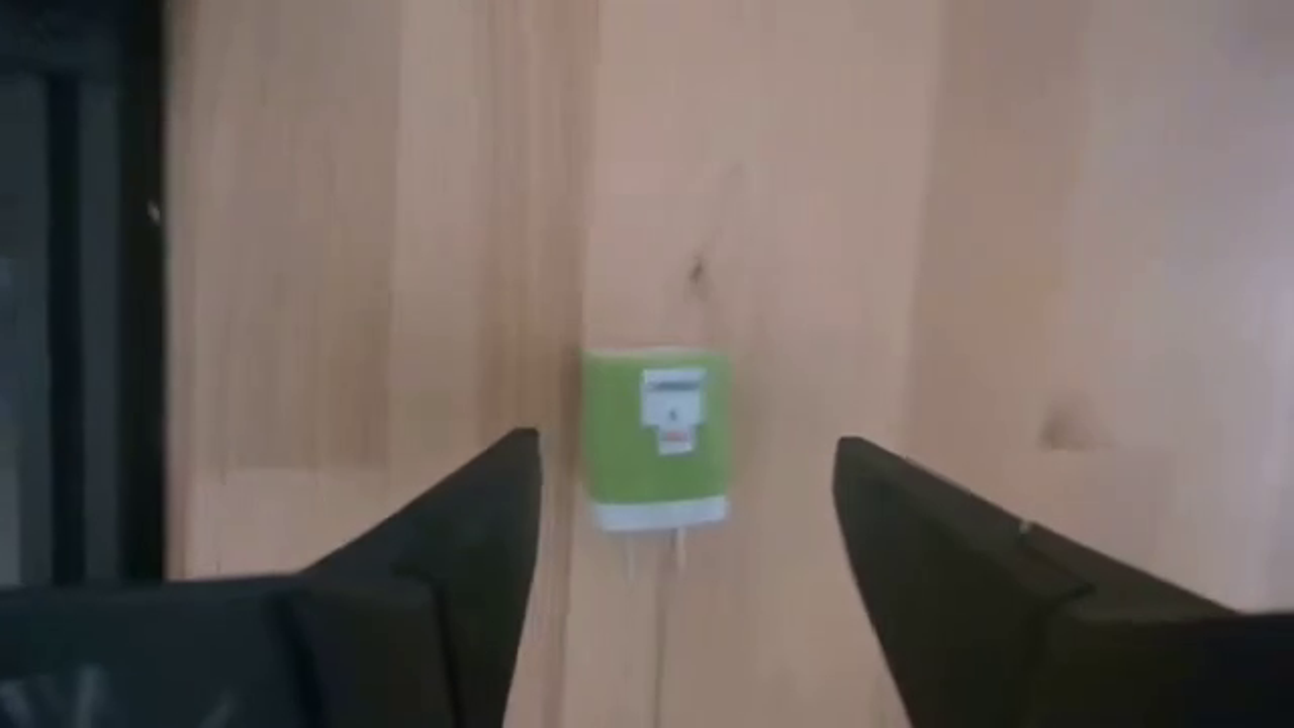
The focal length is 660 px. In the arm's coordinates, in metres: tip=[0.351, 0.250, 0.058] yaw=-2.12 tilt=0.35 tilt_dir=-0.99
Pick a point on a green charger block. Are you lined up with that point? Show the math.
Green charger block: at (658, 391)
Where the gripper would land: (674, 438)
Error right in the picture ≈ -0.003 m
Error up in the picture ≈ 0.011 m
Picture right, in the arm's axes = (cos(yaw), sin(yaw)) = (cos(-2.12), sin(-2.12)) = (-0.522, -0.853)
Picture up, in the arm's axes = (-sin(yaw), cos(yaw)) = (0.853, -0.522)
Move = error right × picture right + error up × picture up = -0.003 × (-0.522, -0.853) + 0.011 × (0.853, -0.522) = (0.011, -0.003) m
New position = tip + move = (0.351, 0.250) + (0.011, -0.003) = (0.362, 0.247) m
Length of the move = √(0.011² + (-0.003)²) = 0.011 m
Lined up (within 0.02 m)? 0.011 < 0.02, so yes
